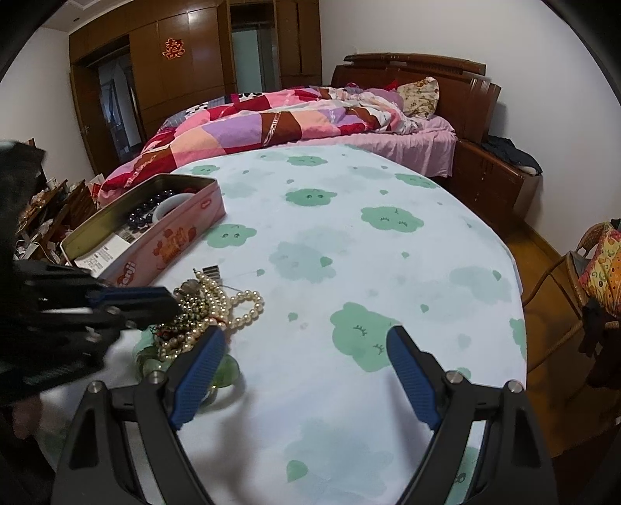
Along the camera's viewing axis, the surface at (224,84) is 237.8 centimetres out.
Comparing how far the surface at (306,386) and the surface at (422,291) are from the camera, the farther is the surface at (422,291).
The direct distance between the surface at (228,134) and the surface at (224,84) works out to 253.9 centimetres.
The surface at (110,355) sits 14.5 centimetres from the camera.
